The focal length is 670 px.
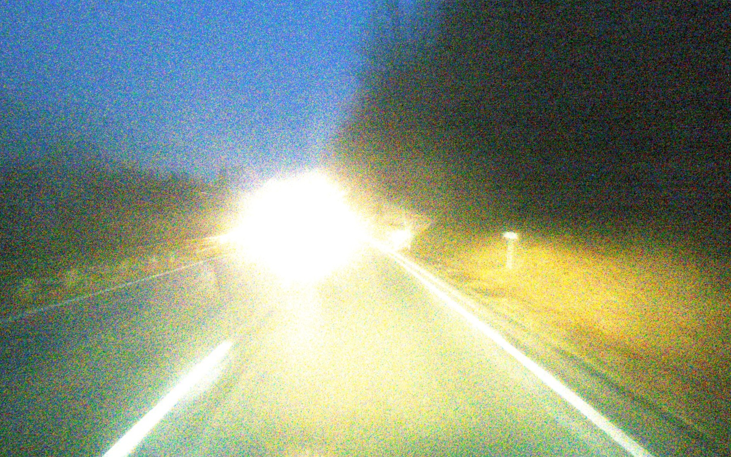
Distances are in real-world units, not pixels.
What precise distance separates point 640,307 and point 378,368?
419 centimetres

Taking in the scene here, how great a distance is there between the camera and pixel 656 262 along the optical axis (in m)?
10.2

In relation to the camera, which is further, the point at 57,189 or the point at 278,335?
the point at 57,189

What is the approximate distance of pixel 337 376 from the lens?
6569mm

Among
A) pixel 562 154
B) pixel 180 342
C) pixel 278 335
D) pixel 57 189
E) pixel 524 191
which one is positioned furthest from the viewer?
pixel 57 189

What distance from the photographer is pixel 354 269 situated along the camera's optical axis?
66.1 ft

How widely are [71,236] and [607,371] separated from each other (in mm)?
48230

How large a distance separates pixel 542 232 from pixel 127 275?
35.3 ft

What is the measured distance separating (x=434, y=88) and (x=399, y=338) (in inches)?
1087

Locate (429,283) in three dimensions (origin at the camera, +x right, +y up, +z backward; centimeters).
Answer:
(156, -128, -1646)

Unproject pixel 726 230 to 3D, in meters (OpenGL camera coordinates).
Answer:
(5.27, -0.02, -9.73)

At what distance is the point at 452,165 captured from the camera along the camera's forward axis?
46.7 metres

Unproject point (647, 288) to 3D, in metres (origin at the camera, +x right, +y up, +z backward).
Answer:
(3.99, -0.81, -9.44)

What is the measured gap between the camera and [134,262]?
2064 cm

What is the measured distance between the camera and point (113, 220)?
57.3 metres

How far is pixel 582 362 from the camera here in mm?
7062

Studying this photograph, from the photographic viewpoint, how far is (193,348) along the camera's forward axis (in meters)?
7.65

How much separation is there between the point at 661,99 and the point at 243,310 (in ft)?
37.3

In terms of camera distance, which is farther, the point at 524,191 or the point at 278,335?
the point at 524,191

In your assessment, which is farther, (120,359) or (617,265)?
(617,265)

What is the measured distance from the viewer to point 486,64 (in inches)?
982

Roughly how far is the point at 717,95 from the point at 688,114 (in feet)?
2.01

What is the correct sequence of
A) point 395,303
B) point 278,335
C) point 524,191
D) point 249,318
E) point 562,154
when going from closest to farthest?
point 278,335, point 249,318, point 395,303, point 562,154, point 524,191
